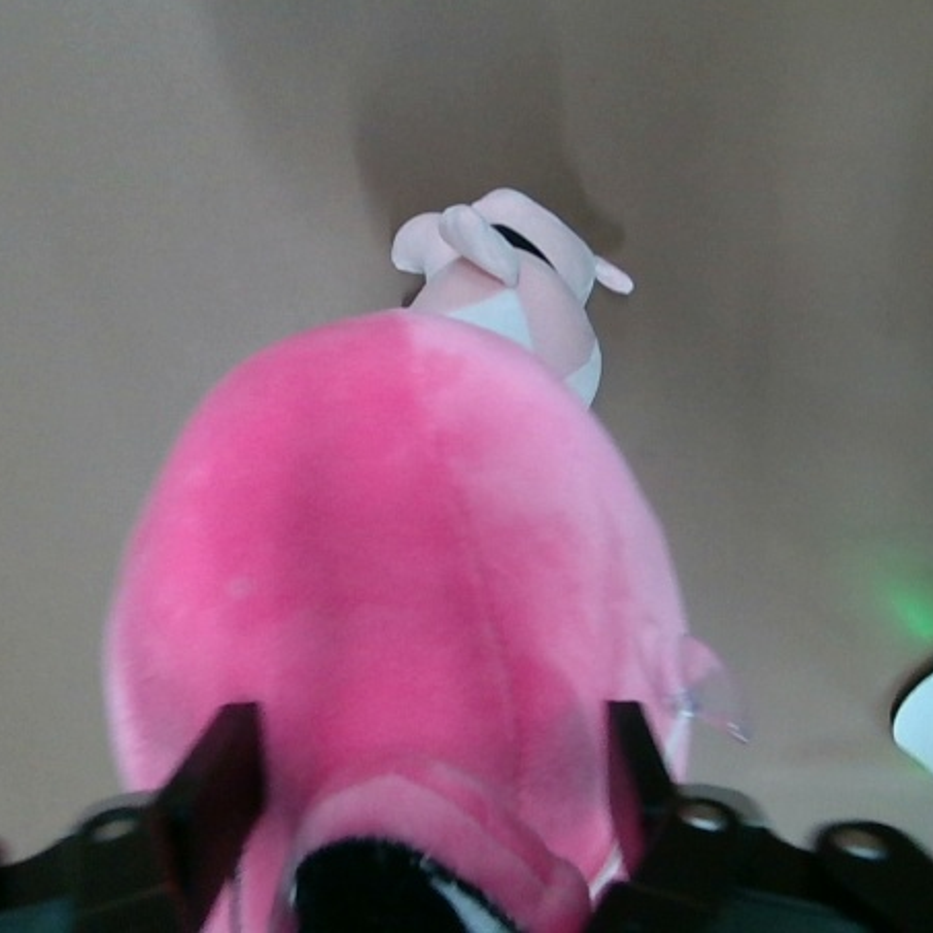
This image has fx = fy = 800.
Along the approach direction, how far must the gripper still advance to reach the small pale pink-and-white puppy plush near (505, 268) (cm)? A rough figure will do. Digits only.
22
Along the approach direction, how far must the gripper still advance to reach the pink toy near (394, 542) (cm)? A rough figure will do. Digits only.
1
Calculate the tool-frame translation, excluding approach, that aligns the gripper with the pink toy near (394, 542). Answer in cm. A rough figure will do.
left 1 / up 4
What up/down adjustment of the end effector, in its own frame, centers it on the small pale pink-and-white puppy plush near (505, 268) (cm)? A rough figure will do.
up 11
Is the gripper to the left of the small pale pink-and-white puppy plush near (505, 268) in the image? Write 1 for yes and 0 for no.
1
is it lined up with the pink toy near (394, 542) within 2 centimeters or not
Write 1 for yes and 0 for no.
0
